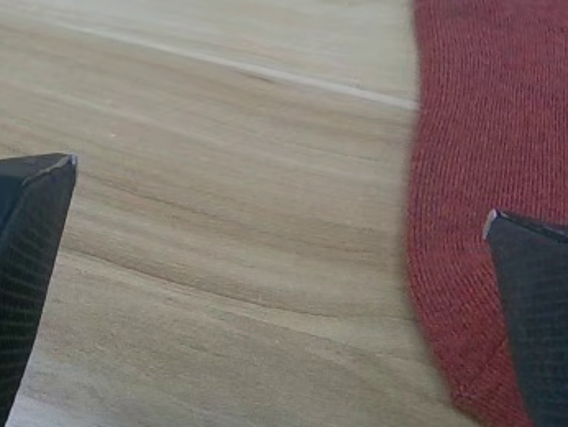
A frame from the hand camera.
- depth order the surface at column 286, row 317 vs the surface at column 59, row 199 - farther: The surface at column 286, row 317
- the surface at column 401, row 371 distance from viewpoint: 17.1 centimetres
- the surface at column 486, row 196 depth: 19.4 centimetres
- depth reading for the surface at column 289, row 89: 22.4 centimetres
- Euclidean the surface at column 289, row 89–the surface at column 486, row 196: 7.6 centimetres
- the surface at column 330, row 163 depth value: 20.8 centimetres
